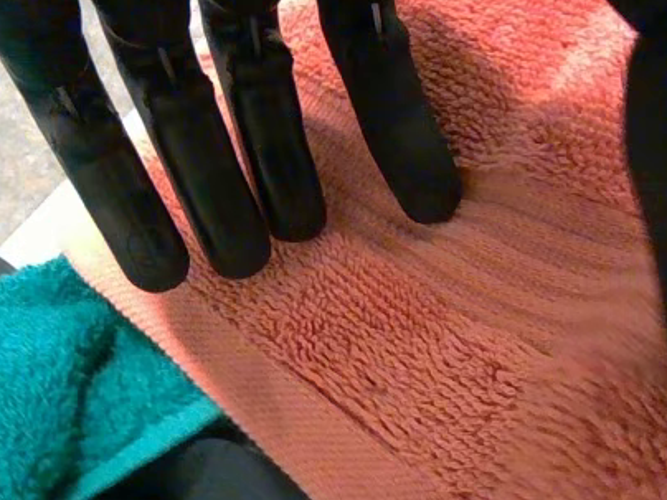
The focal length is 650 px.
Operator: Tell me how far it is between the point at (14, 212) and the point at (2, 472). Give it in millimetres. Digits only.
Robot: 562
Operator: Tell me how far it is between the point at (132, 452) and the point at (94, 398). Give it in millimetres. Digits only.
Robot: 20
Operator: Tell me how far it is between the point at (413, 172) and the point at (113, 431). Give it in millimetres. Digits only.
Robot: 89
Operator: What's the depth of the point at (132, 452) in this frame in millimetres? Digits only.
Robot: 137
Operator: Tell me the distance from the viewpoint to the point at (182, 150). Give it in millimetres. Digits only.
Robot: 138
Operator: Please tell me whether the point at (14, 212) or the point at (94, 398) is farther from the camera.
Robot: point at (14, 212)
